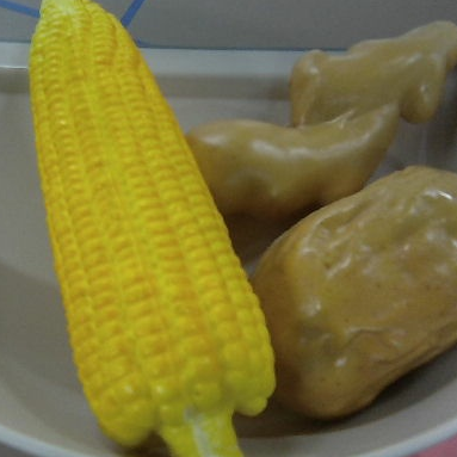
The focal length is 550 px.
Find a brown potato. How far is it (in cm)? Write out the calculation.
Location: (384, 276)
Opposite edges: (327, 206), (432, 357)
Apparent size = √((432 − 327)² + (357 − 206)²) = 184 px
Real size ≈ 5.3 cm
Depth = focal length × real size ÷ apparent size = 550 × 5.3 ÷ 184 = 15.8 cm
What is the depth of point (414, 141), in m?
0.243
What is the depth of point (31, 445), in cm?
13.9
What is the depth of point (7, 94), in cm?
24.5
